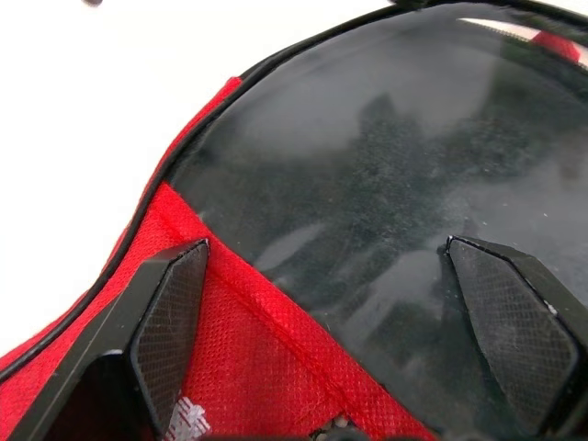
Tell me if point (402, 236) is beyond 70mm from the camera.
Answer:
Yes
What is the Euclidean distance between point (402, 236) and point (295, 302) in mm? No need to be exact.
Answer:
The 3D distance between point (402, 236) and point (295, 302) comes to 38mm.
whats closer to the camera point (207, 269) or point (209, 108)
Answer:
Weighing point (207, 269) against point (209, 108) for camera distance, the nearer is point (207, 269).
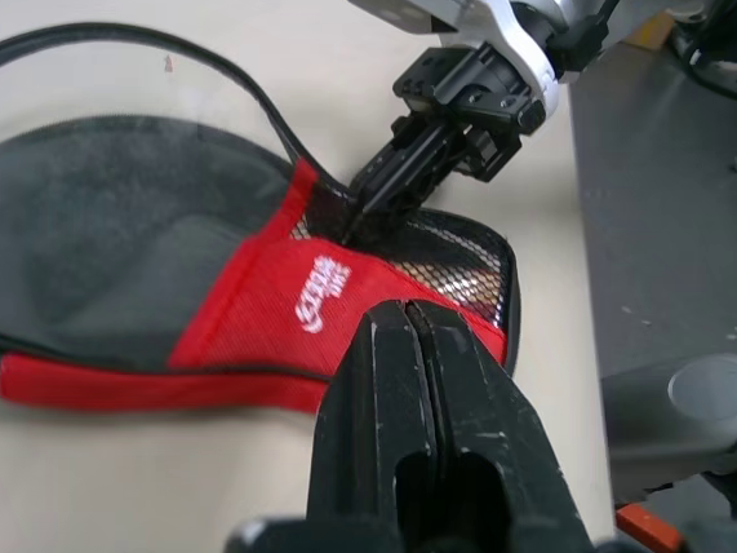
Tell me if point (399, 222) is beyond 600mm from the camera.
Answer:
No
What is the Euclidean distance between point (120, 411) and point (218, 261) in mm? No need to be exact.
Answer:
The 3D distance between point (120, 411) and point (218, 261) comes to 69mm.
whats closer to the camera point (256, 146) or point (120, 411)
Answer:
Weighing point (256, 146) against point (120, 411) for camera distance, the nearer is point (120, 411).
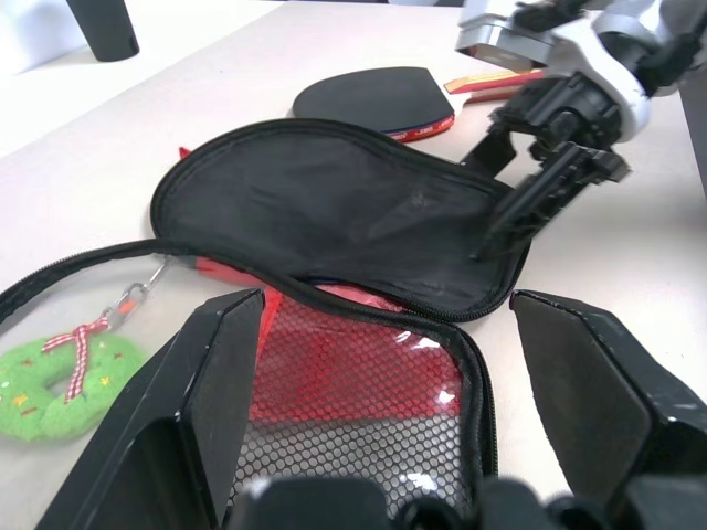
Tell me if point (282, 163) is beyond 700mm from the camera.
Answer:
No
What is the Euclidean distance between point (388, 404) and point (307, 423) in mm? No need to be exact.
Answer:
The 3D distance between point (388, 404) and point (307, 423) comes to 37mm.
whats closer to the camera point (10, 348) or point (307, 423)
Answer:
Weighing point (10, 348) against point (307, 423) for camera distance, the nearer is point (307, 423).
